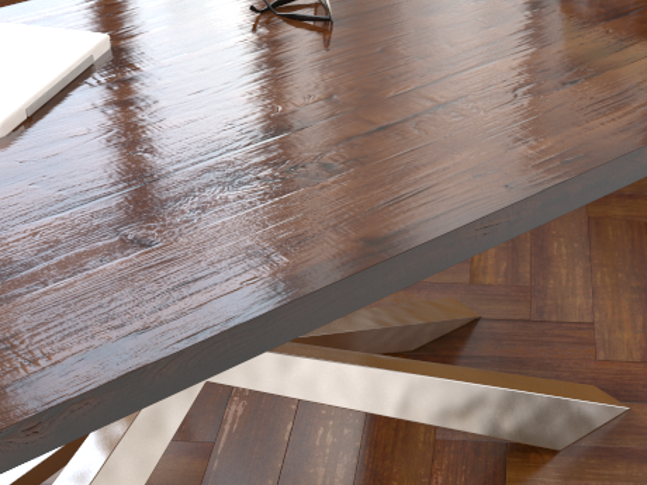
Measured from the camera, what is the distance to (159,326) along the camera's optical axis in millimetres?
1290

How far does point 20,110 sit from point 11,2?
9.05 ft

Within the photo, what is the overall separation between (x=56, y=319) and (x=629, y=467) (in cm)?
123

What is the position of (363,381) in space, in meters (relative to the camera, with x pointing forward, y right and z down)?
(2.05, 0.07, 0.23)

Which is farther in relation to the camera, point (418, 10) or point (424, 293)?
point (424, 293)

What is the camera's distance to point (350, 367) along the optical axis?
2038 millimetres

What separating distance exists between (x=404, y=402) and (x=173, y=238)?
2.47ft

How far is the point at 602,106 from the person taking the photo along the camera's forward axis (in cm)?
170

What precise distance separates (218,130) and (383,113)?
220 millimetres

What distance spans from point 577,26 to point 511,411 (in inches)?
26.6

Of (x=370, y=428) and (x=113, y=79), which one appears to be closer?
(x=113, y=79)

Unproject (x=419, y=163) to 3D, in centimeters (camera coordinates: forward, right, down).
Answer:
(158, 12, -10)

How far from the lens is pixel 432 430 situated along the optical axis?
2293mm

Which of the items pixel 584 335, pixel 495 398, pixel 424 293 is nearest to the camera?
pixel 495 398

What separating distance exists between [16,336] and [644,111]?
0.88 meters

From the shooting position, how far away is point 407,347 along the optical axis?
248 centimetres

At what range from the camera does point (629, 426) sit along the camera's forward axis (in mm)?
2270

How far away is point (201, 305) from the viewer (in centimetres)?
132

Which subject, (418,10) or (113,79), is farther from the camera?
(418,10)

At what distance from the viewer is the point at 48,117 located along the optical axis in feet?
5.69

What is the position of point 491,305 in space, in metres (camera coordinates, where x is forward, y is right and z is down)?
(2.64, 0.36, 0.13)

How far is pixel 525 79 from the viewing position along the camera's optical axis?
5.86 ft

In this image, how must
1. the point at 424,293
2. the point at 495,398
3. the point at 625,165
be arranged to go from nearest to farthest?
the point at 625,165 < the point at 495,398 < the point at 424,293
